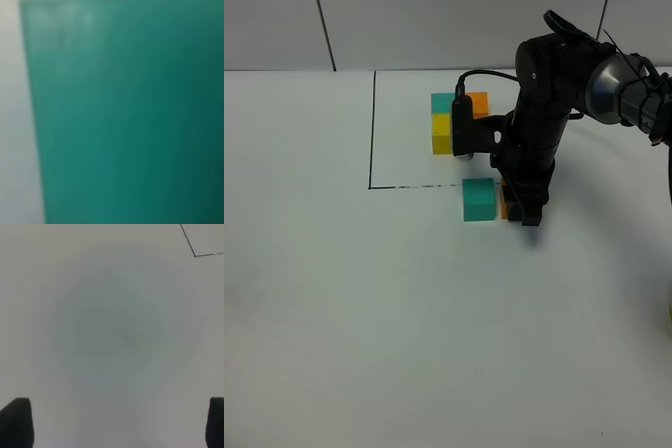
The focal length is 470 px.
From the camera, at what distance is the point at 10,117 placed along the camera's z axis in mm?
125

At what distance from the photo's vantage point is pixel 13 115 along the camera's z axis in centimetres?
12.4

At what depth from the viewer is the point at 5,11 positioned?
120mm

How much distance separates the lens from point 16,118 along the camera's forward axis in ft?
0.41

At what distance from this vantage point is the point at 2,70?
0.403 feet

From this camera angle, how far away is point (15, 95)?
0.12 m
